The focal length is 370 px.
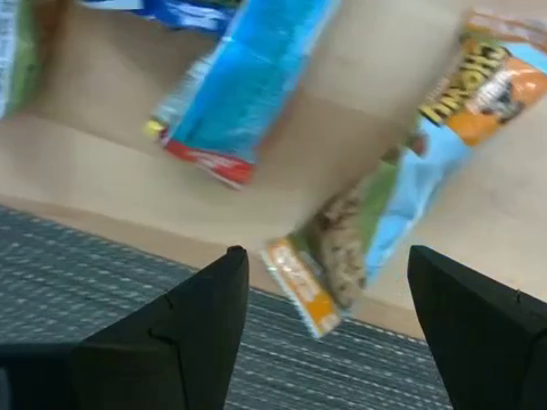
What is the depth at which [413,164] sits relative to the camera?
0.12m

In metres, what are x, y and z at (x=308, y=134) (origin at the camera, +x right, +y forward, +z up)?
(0.014, 0.149, 0.028)

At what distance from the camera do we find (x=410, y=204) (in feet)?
0.42

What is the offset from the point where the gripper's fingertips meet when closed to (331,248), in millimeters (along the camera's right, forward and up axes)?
(3, 30, 1)

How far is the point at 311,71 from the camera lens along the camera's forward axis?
0.14 m

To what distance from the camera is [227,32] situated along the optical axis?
0.402 feet

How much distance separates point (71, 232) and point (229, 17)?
0.393ft

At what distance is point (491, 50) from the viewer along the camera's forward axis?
115mm

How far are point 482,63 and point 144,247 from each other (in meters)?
0.15

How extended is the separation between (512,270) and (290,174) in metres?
0.10

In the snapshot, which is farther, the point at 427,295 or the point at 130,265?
the point at 130,265

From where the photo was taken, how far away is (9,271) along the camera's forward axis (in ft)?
0.61

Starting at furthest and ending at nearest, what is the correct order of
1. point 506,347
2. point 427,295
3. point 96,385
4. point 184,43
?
point 184,43, point 427,295, point 506,347, point 96,385

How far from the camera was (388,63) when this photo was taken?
0.452 ft

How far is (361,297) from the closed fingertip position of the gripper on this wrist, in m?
0.07

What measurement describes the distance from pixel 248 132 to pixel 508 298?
0.10 metres

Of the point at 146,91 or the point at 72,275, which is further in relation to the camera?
the point at 72,275

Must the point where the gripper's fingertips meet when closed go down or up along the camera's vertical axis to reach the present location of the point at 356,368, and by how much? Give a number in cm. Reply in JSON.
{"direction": "down", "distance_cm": 6.1}

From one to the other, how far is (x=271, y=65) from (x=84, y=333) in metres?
0.16

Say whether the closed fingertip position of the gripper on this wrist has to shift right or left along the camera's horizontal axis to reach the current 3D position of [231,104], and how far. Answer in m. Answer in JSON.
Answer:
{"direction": "left", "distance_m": 0.033}

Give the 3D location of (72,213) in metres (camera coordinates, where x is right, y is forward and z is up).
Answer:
(-0.090, 0.174, -0.004)

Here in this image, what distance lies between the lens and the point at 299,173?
154 mm

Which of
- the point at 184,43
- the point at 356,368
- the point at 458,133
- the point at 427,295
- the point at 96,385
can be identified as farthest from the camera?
the point at 356,368

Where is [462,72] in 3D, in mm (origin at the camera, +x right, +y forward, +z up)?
(63, 119, 44)

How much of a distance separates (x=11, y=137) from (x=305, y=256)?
0.447 ft

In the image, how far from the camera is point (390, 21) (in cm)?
13.3
